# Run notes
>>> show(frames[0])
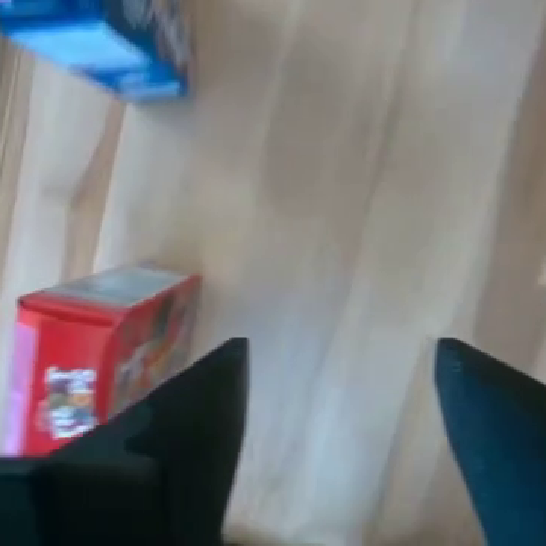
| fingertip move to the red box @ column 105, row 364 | Left: 3.4 inches, down: 1.5 inches, forward: 2.6 inches. |
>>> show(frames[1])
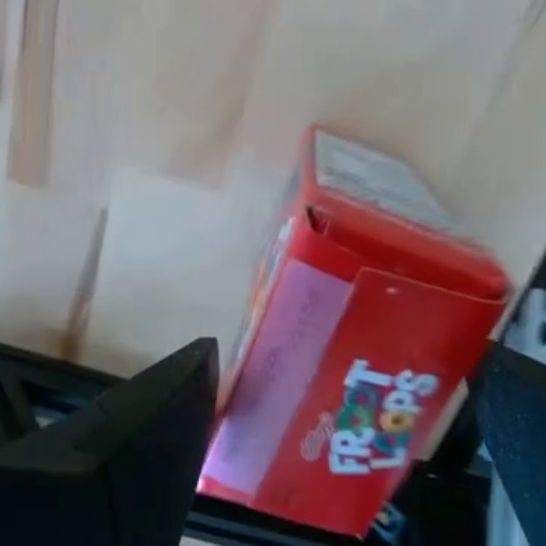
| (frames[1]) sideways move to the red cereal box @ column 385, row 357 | Right: 0.2 inches. |
